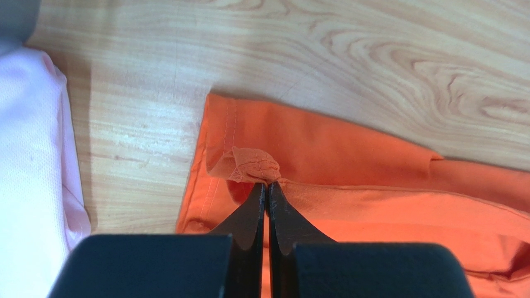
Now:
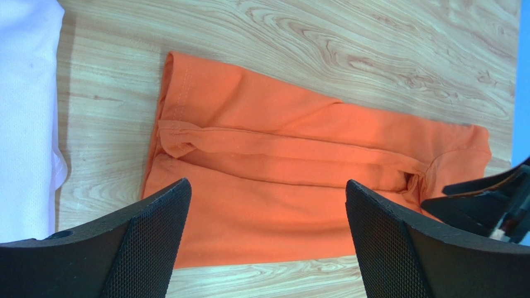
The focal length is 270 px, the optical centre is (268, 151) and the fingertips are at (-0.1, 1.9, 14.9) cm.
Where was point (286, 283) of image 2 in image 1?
out of view
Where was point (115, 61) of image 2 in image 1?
[136, 118]
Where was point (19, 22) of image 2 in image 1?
[16, 107]
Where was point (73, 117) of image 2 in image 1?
[95, 177]
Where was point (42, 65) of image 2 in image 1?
[41, 158]
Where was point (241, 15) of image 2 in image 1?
[313, 45]
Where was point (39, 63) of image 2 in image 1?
[39, 156]
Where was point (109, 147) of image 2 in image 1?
[132, 206]
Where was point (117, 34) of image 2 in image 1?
[140, 86]
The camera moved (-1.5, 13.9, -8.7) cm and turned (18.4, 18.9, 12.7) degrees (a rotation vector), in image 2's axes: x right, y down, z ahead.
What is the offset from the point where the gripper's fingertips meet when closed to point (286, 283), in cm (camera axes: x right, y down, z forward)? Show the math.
Match in image 1: out of view, so can't triangulate
Depth by eye ≈ 32.6 cm
Right of the camera ≈ 2.1 cm
Down from the camera ≈ 16.1 cm
Offset = (right, down, depth) − fingertips = (2.1, 16.1, 32.6) − (-0.1, 1.9, 14.9) = (2.2, 14.2, 17.7) cm
Is that point where the fingertips would close? no
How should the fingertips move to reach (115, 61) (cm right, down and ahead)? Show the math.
Match in image 1: (136, 118)
Lens distortion: small
Corrected for the turn = (136, 118) rotated by (-18.4, -18.9, -12.7) degrees = (-4, 261)
Shift in y = 261 − 61 = 200 px
Pixels from centre = 261 − 151 = 110 px
Depth = (focal length × move down − pixels from centre × move ahead) / shift = (270 × 13.9 − 110 × (-8.7)) / 200 = (3753 − (-957)) / 200 = 4710 / 200 = 23.6 cm
Right of the camera ≈ -13.6 cm
Down from the camera ≈ -8.0 cm
Offset = (right, down, depth) − fingertips = (-13.6, -8.0, 23.6) − (-0.1, 1.9, 14.9) = (-13.5, -9.9, 8.7) cm
Is that point where the fingertips would close? no
